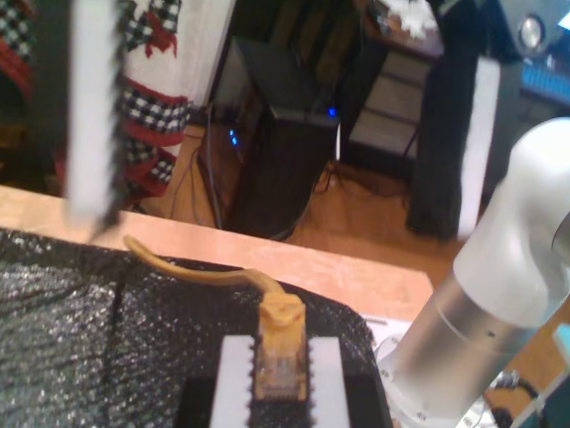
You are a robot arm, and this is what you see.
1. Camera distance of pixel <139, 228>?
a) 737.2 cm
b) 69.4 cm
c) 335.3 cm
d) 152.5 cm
b) 69.4 cm
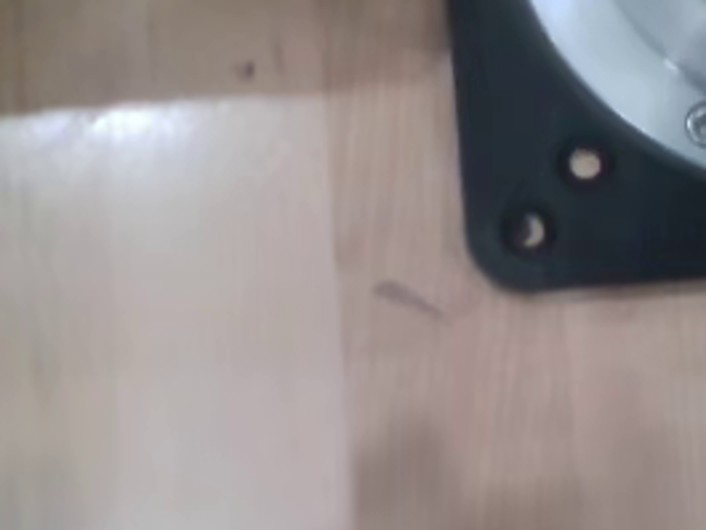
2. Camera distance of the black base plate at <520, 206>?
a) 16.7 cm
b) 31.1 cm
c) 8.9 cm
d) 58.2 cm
b) 31.1 cm
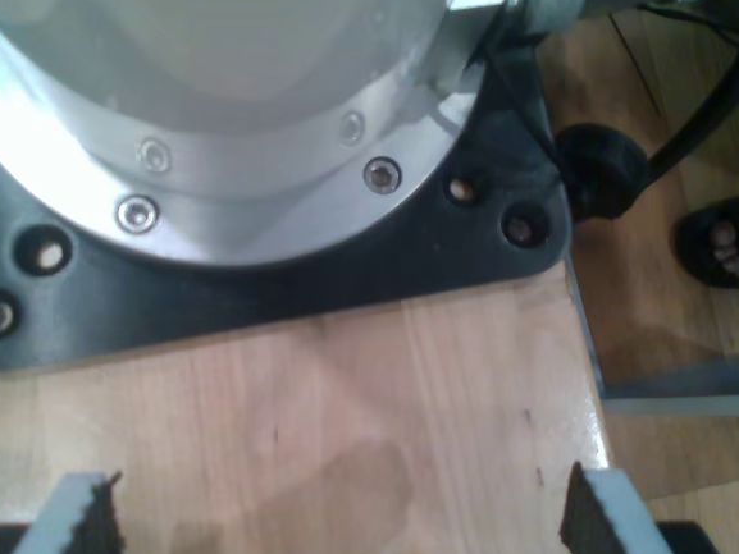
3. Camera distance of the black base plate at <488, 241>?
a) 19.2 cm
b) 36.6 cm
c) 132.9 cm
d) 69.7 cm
a) 19.2 cm
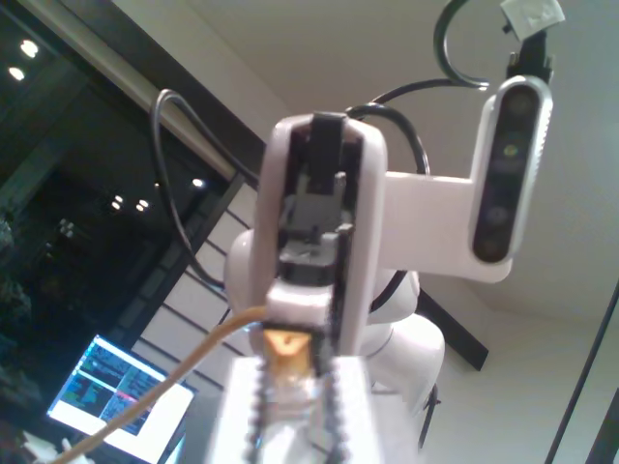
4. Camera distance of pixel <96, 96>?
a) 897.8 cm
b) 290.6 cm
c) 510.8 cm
b) 290.6 cm
